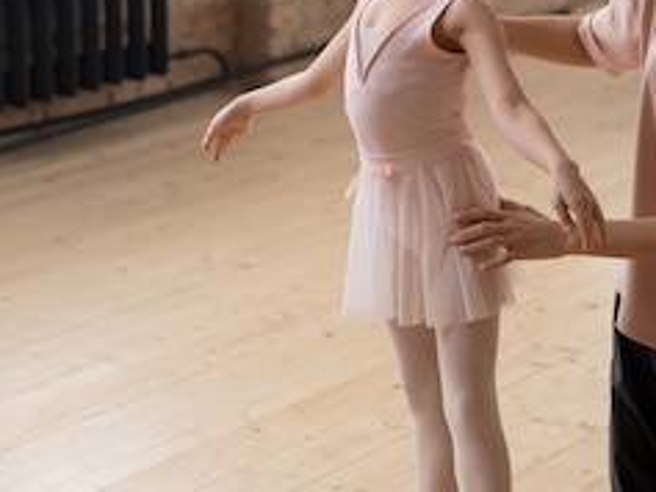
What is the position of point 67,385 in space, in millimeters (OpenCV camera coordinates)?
(-516, 277, 4420)

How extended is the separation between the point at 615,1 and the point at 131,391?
152 cm

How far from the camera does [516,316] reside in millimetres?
4848

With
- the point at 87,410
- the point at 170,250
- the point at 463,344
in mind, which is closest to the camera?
the point at 463,344

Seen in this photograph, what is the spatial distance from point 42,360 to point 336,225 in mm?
1199

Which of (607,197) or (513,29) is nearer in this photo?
(513,29)

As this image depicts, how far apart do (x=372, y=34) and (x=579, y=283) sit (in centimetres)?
212

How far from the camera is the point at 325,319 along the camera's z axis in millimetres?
4825

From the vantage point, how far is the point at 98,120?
6568mm

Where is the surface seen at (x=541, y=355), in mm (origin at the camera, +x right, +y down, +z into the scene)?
(441, 226, 4590)

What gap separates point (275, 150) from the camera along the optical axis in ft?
20.8

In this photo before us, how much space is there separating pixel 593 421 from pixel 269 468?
0.65m

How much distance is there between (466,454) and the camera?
312 cm

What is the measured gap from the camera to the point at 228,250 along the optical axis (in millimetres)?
5347

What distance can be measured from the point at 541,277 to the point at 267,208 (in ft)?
2.95

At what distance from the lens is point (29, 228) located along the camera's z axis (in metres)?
5.55

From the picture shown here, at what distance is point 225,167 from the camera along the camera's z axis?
6160 millimetres

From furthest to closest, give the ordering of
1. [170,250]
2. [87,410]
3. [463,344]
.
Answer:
[170,250]
[87,410]
[463,344]

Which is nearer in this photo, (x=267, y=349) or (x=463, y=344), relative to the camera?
(x=463, y=344)

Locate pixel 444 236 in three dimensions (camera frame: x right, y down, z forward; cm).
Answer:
(16, -1, 305)

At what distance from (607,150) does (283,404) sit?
7.47ft

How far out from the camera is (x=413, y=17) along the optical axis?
300 cm

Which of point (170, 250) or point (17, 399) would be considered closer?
point (17, 399)
